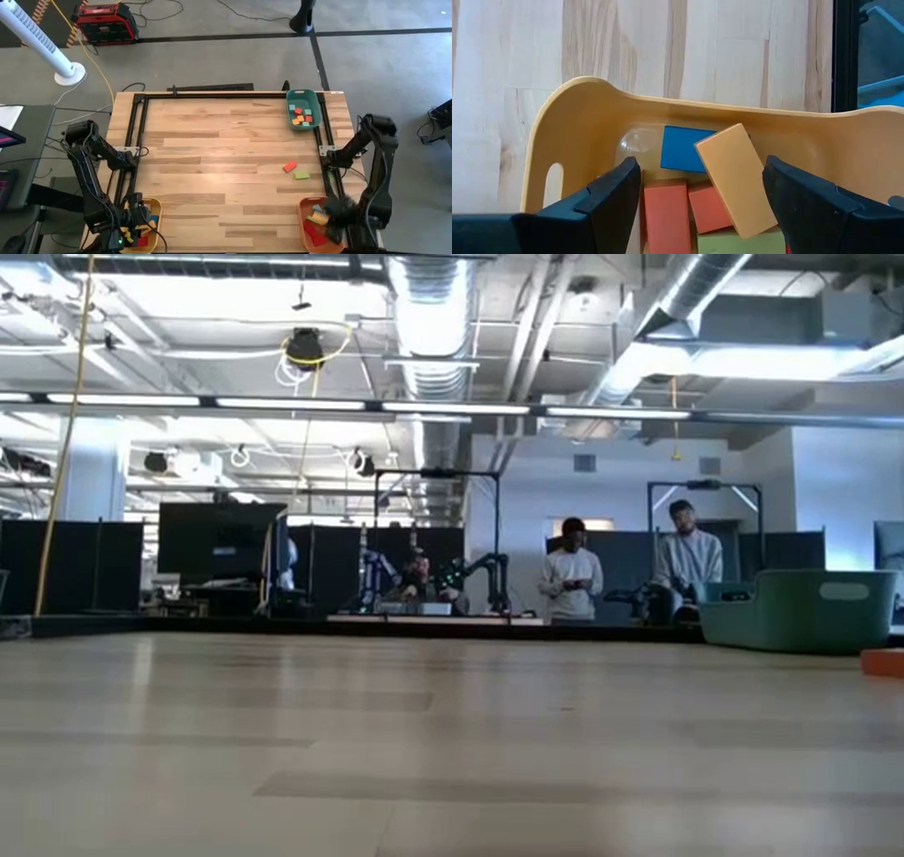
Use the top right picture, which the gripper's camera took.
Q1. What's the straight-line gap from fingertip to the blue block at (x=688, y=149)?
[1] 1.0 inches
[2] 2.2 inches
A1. [2]

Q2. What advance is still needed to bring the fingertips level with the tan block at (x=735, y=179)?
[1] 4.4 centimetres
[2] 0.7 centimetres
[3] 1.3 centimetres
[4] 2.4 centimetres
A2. [4]

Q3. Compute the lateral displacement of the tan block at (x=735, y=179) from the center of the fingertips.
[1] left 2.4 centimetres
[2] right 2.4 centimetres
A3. [2]

